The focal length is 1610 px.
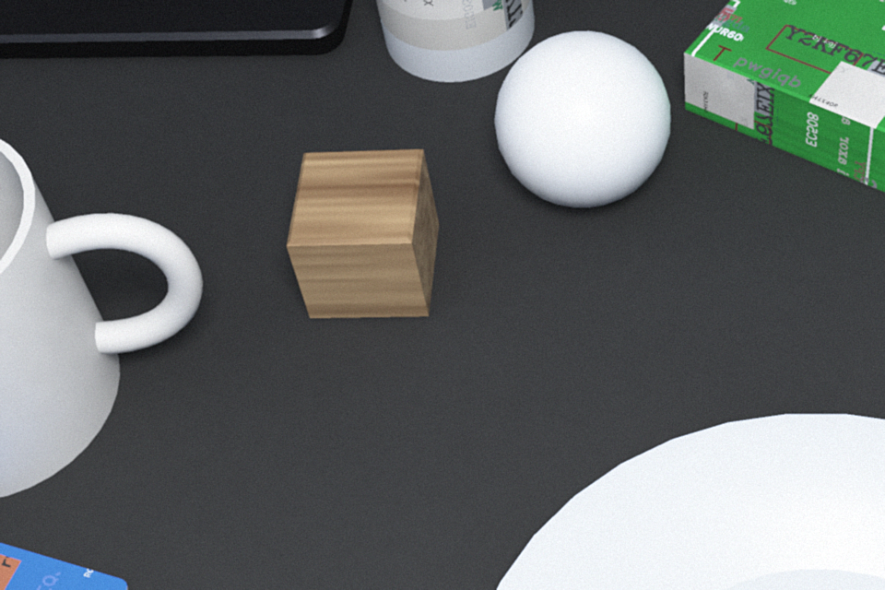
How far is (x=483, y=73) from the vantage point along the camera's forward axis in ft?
1.842

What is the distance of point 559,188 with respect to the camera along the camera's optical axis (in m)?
0.491

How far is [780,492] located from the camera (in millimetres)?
431

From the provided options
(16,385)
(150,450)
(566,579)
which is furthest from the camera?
(150,450)

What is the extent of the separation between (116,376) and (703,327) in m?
0.181

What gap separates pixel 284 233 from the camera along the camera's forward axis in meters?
0.529

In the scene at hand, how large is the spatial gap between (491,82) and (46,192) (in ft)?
0.522

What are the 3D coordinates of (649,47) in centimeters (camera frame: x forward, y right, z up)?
(56.0, 7.2, 8.6)

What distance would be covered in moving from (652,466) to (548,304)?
0.079 metres

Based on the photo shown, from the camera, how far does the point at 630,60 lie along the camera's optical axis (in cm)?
48.7

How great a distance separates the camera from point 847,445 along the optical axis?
0.432m

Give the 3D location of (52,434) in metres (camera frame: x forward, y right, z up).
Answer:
(0.471, -0.114, -0.041)

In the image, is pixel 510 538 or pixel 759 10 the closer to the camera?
pixel 510 538

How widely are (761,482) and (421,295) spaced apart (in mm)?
120

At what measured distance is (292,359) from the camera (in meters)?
0.496

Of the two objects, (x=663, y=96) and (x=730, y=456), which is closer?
(x=730, y=456)

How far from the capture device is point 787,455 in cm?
43.4
